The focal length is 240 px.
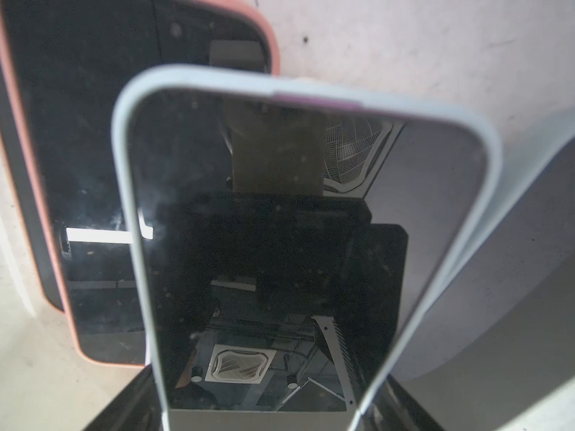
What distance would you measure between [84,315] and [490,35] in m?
0.166

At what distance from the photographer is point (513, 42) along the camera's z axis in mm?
71

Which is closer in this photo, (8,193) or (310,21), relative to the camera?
(310,21)

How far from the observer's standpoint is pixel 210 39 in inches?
2.47

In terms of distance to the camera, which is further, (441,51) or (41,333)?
(41,333)

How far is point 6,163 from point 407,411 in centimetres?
16.3

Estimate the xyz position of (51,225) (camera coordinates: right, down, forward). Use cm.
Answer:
(-8.4, 0.3, 7.7)

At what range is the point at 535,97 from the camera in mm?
75

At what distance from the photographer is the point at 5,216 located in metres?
0.098

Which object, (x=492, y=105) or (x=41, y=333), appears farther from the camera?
(x=41, y=333)

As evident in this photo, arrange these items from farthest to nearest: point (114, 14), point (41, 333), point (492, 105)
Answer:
1. point (41, 333)
2. point (492, 105)
3. point (114, 14)

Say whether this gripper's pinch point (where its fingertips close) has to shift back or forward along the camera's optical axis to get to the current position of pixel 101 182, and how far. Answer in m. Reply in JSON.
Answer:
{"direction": "back", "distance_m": 0.019}

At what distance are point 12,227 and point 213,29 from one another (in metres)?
0.128

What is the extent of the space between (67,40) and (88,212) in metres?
0.047

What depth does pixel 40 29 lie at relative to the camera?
0.056 m

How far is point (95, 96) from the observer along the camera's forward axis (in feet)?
0.206

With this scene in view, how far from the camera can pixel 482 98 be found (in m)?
0.076

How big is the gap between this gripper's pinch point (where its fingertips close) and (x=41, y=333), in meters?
0.134

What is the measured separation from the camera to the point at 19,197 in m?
0.092

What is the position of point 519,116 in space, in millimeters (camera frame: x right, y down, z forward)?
(66, -26, 78)

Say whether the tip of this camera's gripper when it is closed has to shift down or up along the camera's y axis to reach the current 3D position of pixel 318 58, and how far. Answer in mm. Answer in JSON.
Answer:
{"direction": "up", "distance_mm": 97}

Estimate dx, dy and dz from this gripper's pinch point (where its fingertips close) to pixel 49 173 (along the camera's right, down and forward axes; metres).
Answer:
(-0.066, -0.066, -0.024)

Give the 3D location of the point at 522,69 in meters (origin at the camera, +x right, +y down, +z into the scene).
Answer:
(0.062, -0.036, 0.073)

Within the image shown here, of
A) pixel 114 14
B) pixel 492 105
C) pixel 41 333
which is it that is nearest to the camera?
pixel 114 14

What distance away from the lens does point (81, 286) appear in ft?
0.295
